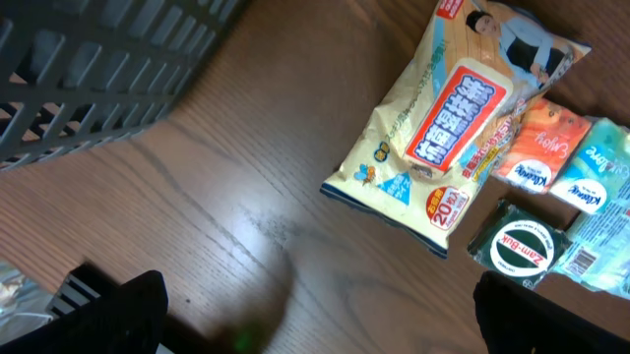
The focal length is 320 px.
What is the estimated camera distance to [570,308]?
0.321 meters

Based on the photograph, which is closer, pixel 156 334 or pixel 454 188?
pixel 156 334

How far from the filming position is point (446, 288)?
32.9 cm

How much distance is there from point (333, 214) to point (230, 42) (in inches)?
7.71

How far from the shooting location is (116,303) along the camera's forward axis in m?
0.078

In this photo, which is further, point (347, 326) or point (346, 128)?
point (347, 326)

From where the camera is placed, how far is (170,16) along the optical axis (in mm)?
191

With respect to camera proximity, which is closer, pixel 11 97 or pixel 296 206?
pixel 11 97

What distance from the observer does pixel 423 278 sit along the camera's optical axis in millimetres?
329

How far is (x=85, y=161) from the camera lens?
34.0 centimetres

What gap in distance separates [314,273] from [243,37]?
9.75 inches

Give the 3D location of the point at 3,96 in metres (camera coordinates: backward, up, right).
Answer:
(-0.132, 0.034, -0.131)

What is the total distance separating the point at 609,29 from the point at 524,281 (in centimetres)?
23.6

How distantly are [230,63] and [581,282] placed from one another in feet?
1.282

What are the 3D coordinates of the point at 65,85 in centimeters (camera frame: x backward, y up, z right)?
(-16.0, 4.7, -12.7)

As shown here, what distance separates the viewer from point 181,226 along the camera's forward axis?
343 millimetres

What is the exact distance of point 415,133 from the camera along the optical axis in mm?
272
